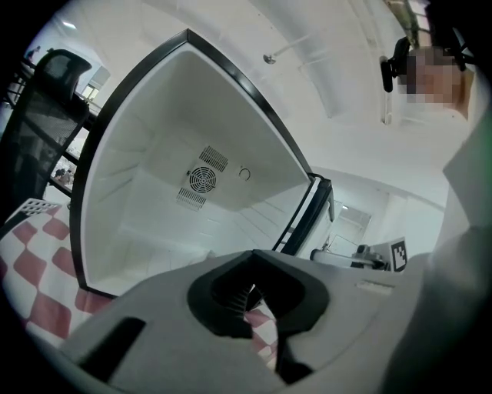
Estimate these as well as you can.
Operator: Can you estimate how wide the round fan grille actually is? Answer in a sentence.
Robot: To fit around the round fan grille, the fingers should spread 8.4 cm.
